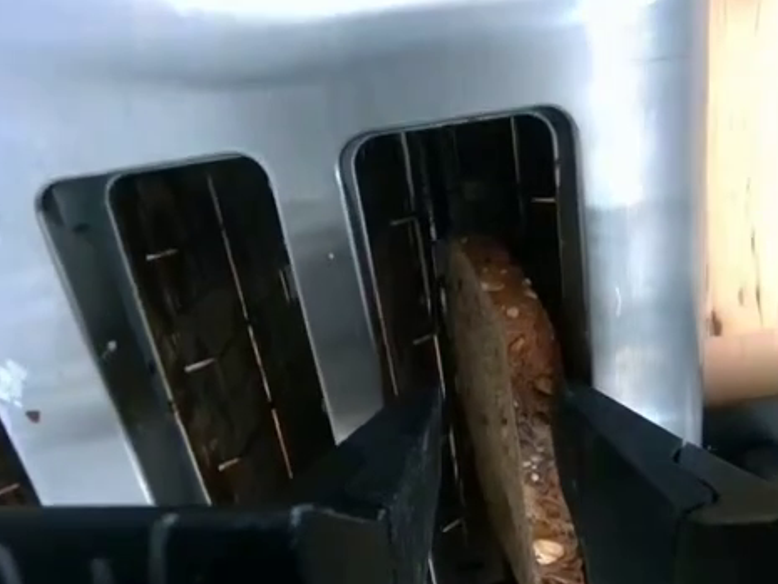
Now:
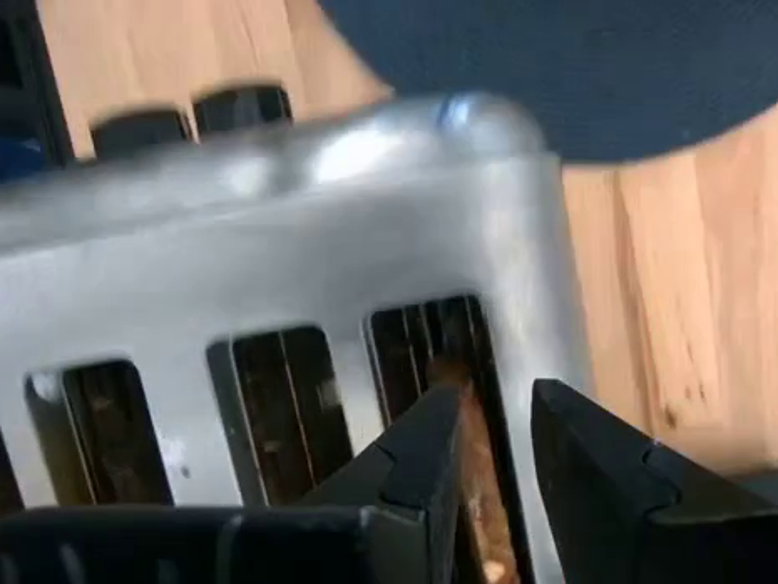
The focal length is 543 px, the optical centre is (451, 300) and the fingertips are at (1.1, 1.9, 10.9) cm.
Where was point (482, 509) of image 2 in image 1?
[541, 470]
